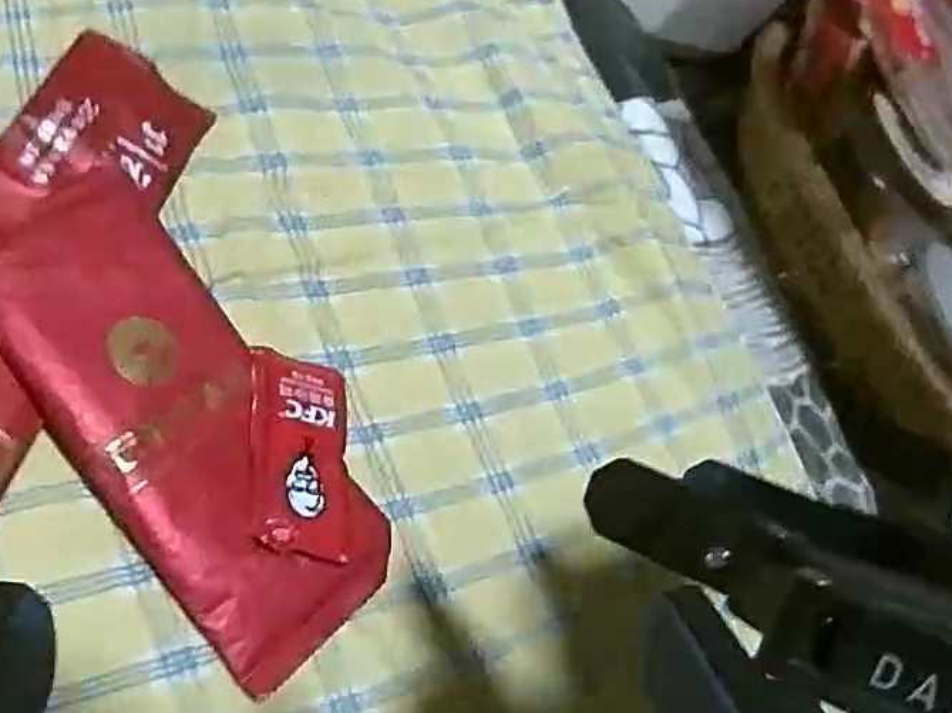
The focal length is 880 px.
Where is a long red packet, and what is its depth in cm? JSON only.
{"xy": [137, 372], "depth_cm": 26.8}
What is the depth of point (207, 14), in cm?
36.4
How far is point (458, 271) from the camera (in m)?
0.36
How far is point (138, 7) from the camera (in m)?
0.35
